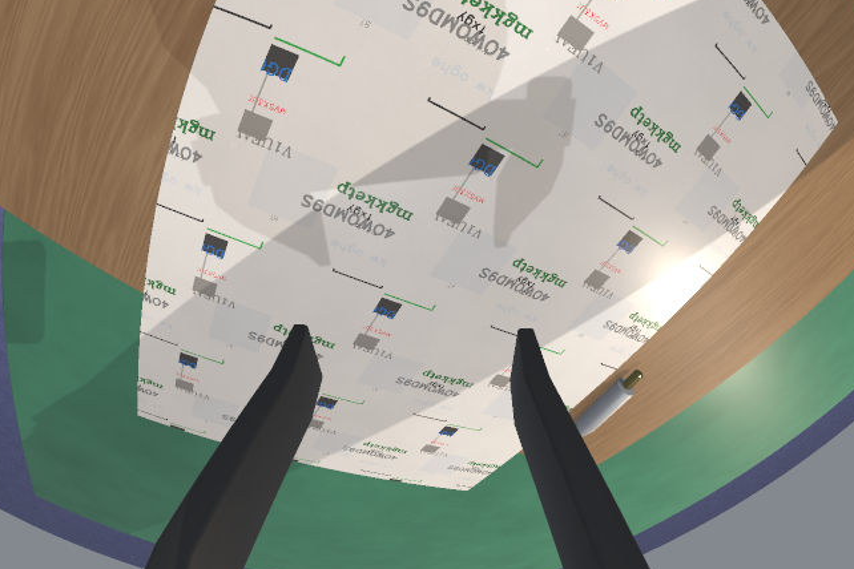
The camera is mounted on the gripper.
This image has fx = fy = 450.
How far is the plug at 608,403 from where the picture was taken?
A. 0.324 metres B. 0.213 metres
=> B
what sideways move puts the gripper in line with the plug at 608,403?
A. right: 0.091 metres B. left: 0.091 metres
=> A
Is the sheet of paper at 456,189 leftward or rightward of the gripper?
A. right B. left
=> A
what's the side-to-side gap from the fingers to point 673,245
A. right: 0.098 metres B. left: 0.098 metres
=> A
